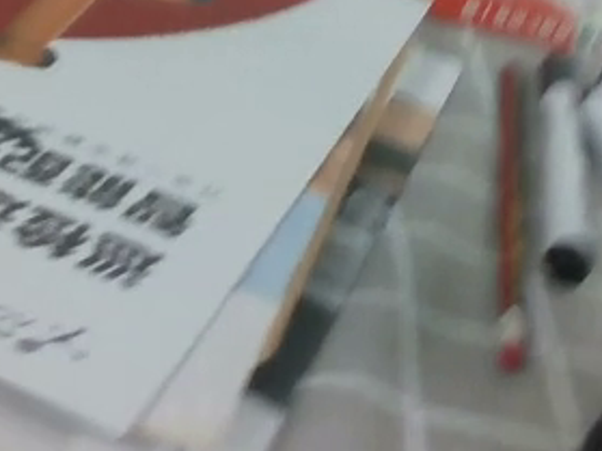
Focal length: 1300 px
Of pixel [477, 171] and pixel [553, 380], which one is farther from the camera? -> Probably pixel [477, 171].
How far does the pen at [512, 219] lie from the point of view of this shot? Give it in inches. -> Somewhere near 17.4 in.
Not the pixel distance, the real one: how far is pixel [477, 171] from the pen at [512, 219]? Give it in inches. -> Close to 1.2 in.
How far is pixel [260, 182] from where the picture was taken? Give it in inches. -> About 15.2 in.
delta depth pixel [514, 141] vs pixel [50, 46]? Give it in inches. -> Looks like 2.7 in.
